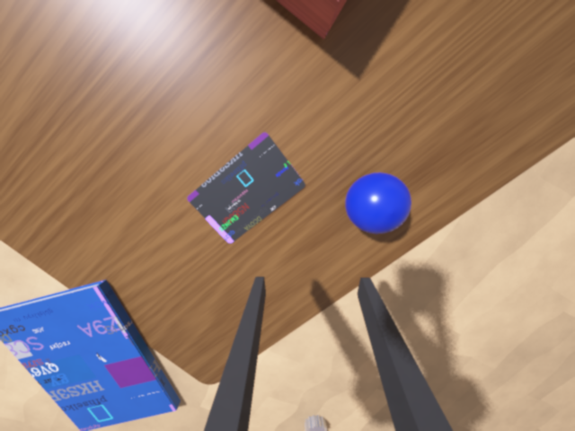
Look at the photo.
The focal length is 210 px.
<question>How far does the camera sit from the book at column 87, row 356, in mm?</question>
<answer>214 millimeters.</answer>
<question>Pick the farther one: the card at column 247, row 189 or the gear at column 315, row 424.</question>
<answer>The gear.</answer>
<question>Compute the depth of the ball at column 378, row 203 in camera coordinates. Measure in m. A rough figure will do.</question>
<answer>0.14 meters.</answer>
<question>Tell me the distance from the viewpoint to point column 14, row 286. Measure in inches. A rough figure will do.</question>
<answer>8 inches.</answer>
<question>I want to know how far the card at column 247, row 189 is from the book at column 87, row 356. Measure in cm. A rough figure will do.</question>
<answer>24 centimeters.</answer>
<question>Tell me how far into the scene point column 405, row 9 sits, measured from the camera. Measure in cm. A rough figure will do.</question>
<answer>14 centimeters.</answer>
